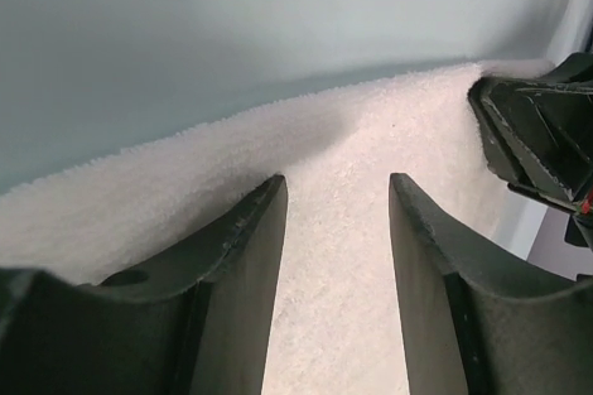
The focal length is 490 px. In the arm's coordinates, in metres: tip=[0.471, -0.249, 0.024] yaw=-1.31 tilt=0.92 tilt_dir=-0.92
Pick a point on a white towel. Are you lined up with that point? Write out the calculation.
White towel: pixel (83, 222)
Going straight down, the gripper lands at: (303, 169)
Error right in the picture ≈ -0.065 m
Error up in the picture ≈ 0.025 m (measured parallel to the ground, though from here the point appears below the landing spot)
Picture right, in the arm's axes = (cos(yaw), sin(yaw)) = (cos(-1.31), sin(-1.31)) = (0.258, -0.966)
Picture up, in the arm's axes = (-sin(yaw), cos(yaw)) = (0.966, 0.258)
Move = error right × picture right + error up × picture up = -0.065 × (0.258, -0.966) + 0.025 × (0.966, 0.258) = (0.007, 0.069) m
New position = tip + move = (0.471, -0.249) + (0.007, 0.069) = (0.478, -0.180) m
Distance to move = √(0.007² + 0.069²) = 0.069 m
Lined up (within 0.02 m)? 0.069 ≥ 0.02, so no
